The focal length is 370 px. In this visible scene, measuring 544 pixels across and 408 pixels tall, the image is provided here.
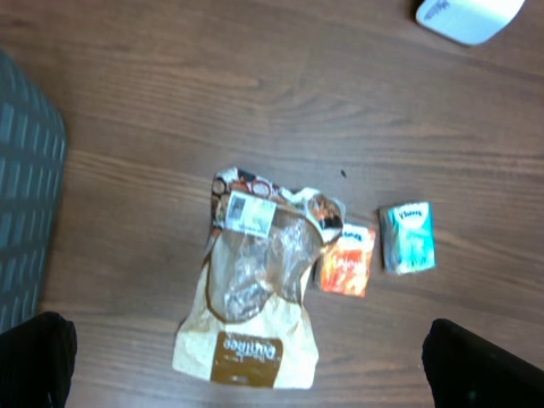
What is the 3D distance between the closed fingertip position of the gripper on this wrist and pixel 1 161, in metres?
0.23

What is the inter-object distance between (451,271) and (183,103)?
36.4cm

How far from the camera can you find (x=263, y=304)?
0.38m

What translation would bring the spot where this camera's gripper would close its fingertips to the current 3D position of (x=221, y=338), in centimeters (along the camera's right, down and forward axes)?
(-4.4, 10.3, 27.6)

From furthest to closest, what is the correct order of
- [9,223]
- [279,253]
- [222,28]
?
[222,28] → [279,253] → [9,223]

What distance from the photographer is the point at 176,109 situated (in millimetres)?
396

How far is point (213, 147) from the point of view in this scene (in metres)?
0.40

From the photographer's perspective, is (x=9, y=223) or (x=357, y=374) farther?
(x=357, y=374)

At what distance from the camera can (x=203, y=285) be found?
393mm

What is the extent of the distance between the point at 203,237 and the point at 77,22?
0.881 feet

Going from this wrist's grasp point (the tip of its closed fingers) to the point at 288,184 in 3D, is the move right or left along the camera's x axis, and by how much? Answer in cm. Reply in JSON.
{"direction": "right", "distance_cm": 2.5}

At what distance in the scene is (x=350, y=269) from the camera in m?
0.40

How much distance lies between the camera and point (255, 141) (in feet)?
1.34

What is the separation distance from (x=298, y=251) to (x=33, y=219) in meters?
0.25

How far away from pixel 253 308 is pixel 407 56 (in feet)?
1.11

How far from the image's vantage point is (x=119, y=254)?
0.38m

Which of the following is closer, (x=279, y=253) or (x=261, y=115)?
(x=279, y=253)

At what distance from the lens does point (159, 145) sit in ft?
1.29

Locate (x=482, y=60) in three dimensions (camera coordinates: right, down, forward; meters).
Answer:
(0.250, -0.171, 0.455)

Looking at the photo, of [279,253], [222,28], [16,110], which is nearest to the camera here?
[16,110]

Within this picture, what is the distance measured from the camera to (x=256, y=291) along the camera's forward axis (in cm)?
37.3

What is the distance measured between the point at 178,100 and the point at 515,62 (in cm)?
40.5

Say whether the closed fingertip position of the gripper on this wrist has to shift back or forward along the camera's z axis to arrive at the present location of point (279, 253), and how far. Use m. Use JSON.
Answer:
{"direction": "forward", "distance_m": 0.279}

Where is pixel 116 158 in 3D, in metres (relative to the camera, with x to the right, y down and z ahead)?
(-0.168, -0.049, 0.384)

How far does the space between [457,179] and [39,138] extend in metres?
0.44

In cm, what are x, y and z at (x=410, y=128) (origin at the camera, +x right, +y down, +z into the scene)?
(16.0, -8.8, 43.9)

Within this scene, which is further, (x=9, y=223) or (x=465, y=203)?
(x=465, y=203)
